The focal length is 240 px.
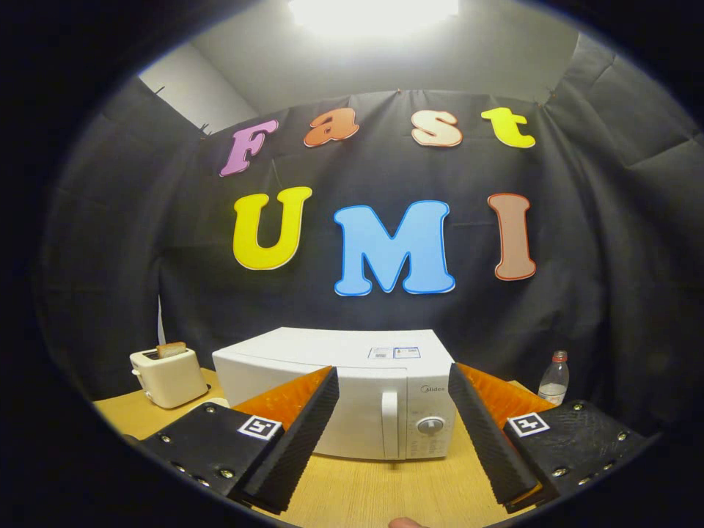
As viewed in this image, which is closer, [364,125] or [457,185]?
[457,185]

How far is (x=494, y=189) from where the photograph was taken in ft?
1.993

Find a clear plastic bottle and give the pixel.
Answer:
(554,377)

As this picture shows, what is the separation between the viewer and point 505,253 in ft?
1.898

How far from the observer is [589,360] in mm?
392

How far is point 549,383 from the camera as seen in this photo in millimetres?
262

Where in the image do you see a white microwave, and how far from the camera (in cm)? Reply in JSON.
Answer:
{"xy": [329, 360], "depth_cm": 33.5}

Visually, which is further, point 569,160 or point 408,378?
point 569,160

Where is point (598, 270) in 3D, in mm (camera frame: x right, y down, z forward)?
(729, 13, 430)

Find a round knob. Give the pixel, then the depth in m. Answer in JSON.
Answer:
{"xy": [431, 427], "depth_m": 0.250}

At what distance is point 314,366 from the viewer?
12.19 inches

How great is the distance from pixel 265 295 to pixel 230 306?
15.8cm

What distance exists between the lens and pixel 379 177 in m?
0.712

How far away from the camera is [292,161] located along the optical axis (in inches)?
31.83

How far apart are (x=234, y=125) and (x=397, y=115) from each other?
2.755 ft

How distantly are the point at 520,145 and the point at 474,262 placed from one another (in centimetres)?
54.8

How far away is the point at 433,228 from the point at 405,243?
9.5 cm

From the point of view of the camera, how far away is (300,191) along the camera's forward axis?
0.768m

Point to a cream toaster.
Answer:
(167, 375)

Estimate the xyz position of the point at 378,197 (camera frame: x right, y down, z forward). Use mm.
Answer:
(76, -232, 703)

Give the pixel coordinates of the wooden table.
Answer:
(372, 492)
